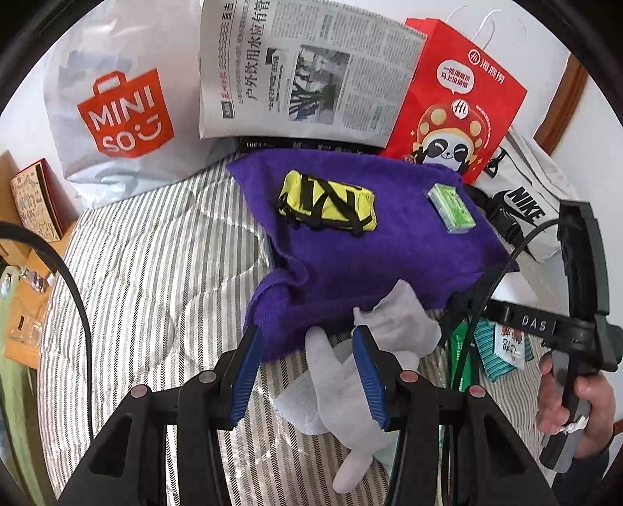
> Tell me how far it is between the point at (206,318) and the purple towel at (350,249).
15.1 cm
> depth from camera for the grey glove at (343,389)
14.6 cm
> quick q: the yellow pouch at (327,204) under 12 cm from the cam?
no
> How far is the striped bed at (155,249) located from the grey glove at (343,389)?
20.9 cm
